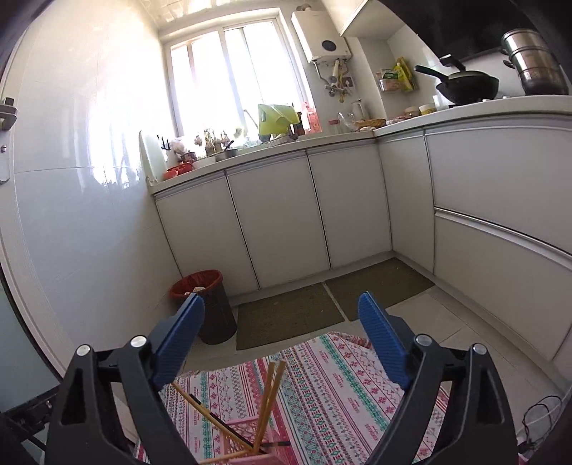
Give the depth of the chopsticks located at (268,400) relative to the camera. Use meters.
It's roughly 0.217 meters from the lens.
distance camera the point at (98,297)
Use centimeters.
It's roughly 45.8 centimeters from the lens.
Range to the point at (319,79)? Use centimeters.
Its depth is about 138.3 centimeters.
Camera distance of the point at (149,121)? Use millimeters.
I'd estimate 1015 millimeters.
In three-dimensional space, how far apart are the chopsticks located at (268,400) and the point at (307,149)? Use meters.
Somewhere around 1.023 meters.
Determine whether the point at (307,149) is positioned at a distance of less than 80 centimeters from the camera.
No
